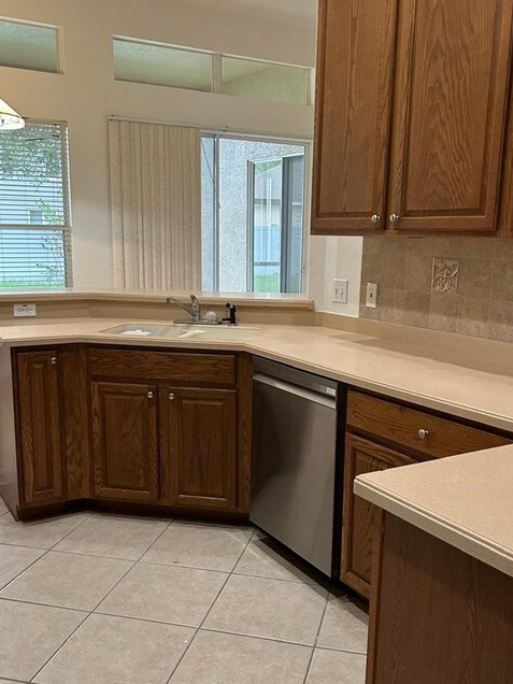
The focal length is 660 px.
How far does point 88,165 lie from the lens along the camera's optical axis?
20.2 ft

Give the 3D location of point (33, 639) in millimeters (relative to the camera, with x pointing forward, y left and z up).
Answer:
(2190, 750, -1002)

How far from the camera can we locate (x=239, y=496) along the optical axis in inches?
117

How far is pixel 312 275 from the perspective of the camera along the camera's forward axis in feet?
11.6

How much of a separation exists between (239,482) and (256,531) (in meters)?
0.26

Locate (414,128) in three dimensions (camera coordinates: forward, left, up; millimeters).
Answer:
(2296, -549, 739)

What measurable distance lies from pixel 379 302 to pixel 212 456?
102 centimetres

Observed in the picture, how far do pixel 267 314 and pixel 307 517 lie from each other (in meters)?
1.22

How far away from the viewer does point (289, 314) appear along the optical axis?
3.39 m

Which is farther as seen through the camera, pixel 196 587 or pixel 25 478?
pixel 25 478

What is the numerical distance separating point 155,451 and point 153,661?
1.08 metres

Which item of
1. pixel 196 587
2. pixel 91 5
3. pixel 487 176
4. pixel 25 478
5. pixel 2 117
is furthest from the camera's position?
pixel 91 5

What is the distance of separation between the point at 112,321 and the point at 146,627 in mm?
1701

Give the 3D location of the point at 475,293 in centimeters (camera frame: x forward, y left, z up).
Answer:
(248, -83, 18)

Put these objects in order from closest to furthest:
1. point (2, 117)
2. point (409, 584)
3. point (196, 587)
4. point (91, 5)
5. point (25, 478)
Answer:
point (409, 584), point (196, 587), point (25, 478), point (2, 117), point (91, 5)

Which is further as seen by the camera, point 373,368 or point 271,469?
point 271,469

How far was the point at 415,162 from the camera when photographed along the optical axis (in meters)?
2.30

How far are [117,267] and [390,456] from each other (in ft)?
15.4

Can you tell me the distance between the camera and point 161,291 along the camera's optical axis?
3.74 metres

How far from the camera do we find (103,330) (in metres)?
3.14

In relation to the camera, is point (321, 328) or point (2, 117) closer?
point (321, 328)

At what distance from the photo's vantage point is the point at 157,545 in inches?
113

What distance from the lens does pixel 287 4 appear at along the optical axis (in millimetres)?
6465
